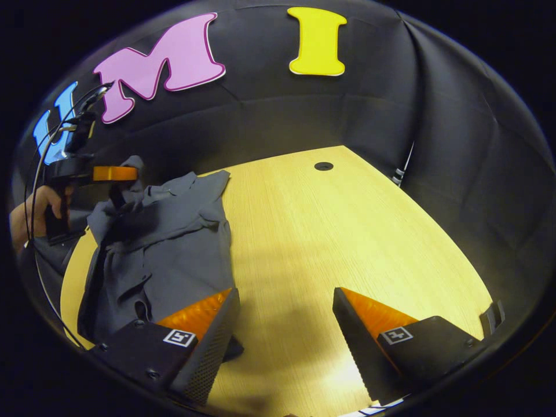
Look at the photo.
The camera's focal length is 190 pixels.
the grey shirt at (161,249) z distance from camera (cm) = 33
the wooden table at (329,243) z distance from camera (cm) = 30
the spot at (300,299) z distance from camera (cm) = 23
the spot at (179,206) z distance from camera (cm) = 44
the spot at (310,168) z distance from camera (cm) = 52
the spot at (253,112) z distance from camera (cm) = 45
